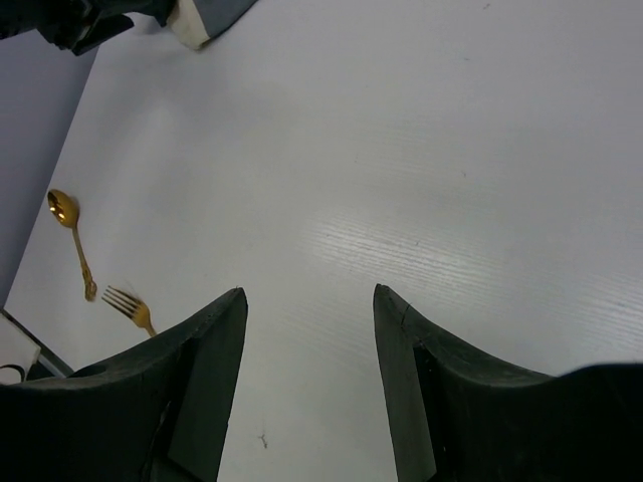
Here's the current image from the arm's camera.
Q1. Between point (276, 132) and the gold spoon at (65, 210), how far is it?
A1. 37.5 centimeters

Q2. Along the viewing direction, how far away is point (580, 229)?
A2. 26.8 centimeters

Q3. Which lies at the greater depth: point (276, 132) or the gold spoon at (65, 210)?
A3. the gold spoon at (65, 210)

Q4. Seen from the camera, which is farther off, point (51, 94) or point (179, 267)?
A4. point (51, 94)

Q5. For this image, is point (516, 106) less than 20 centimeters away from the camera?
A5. no

